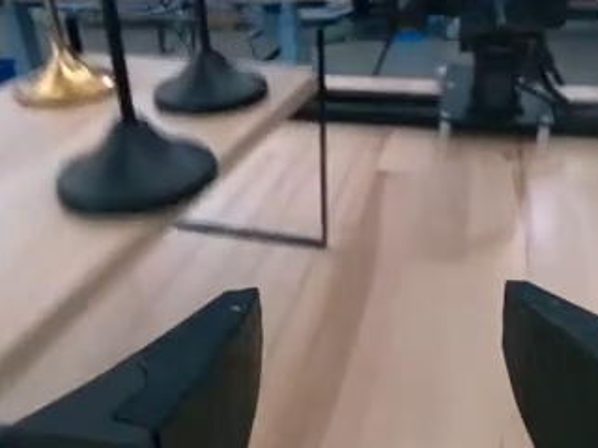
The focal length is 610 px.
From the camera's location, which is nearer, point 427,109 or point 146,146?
point 146,146

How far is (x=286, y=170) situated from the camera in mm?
608

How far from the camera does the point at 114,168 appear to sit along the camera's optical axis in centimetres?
24.7

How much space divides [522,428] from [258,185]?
33.8 centimetres

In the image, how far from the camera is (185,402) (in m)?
0.066

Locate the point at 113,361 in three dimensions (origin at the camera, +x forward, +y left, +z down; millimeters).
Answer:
(384, 115, 85)

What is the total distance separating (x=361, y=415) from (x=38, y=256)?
195 millimetres

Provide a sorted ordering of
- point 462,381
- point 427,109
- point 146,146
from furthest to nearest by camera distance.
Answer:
point 427,109
point 462,381
point 146,146

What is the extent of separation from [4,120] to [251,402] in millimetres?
314

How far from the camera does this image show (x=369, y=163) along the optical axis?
2.027 ft

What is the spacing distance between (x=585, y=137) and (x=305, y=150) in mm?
310

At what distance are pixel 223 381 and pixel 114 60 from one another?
194 millimetres

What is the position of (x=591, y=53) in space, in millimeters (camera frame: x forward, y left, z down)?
(3790, -1904, -1112)

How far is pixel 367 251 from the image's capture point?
477 millimetres

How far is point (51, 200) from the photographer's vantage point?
0.853ft

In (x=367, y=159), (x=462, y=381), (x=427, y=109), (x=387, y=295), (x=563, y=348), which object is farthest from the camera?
(x=427, y=109)

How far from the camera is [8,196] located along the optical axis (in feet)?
0.871

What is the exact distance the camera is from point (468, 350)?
376 millimetres

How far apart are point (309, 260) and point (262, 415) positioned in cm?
15.4

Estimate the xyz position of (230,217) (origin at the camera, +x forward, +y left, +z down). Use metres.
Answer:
(0.534, 0.059, -0.006)

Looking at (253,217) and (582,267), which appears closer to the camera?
(582,267)

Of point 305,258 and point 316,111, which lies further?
point 316,111

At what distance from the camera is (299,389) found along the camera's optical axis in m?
0.356
